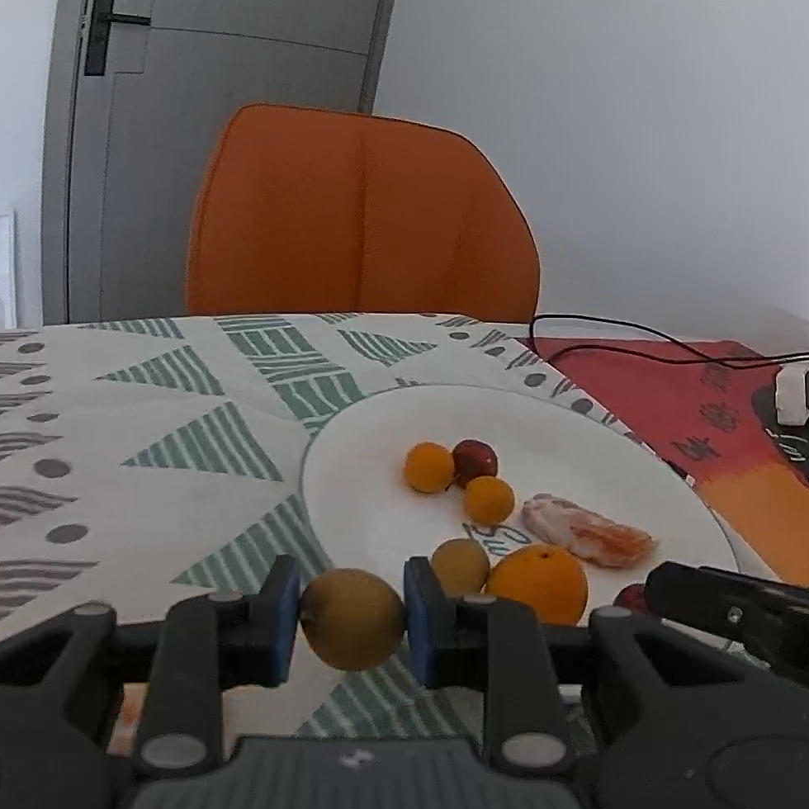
Scanning the image right to left, which of the brown-green kiwi located at (350, 614) or the yellowish fruit located at (487, 502) would the arm reach last?
Answer:
the brown-green kiwi
If a person described the yellowish fruit located at (487, 502) as being to the left of the brown-green kiwi located at (350, 614) here, did they get it right?
Answer:
no
Using a heat-style depth colormap where near is light and far is dark, would the brown-green kiwi located at (350, 614) or the yellowish fruit located at (487, 502) be the darker patch? Answer the brown-green kiwi located at (350, 614) or the yellowish fruit located at (487, 502).
Answer:
the yellowish fruit
